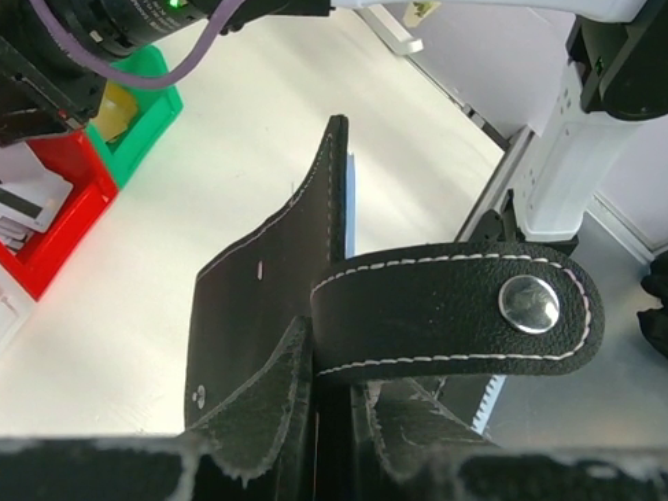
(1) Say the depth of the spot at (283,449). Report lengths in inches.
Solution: 2.8 inches
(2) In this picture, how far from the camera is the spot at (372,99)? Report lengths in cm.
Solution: 76.8 centimetres
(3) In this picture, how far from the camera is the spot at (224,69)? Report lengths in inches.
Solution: 26.5 inches
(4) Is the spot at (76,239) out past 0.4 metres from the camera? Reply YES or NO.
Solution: YES
